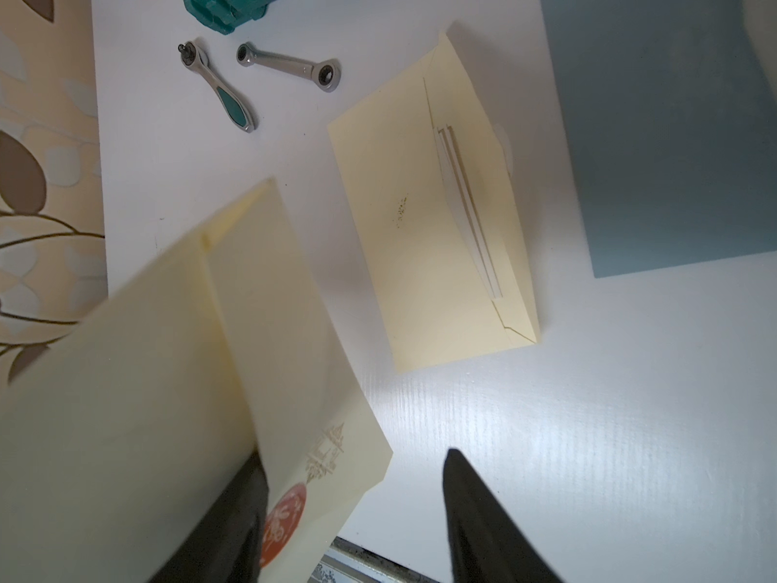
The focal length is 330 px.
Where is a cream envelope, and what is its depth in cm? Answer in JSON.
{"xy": [416, 144], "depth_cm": 26.3}
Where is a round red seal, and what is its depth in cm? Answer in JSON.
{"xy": [283, 517], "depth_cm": 10.7}
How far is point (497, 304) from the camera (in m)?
0.238
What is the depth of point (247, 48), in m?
0.346
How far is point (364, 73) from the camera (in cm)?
28.5
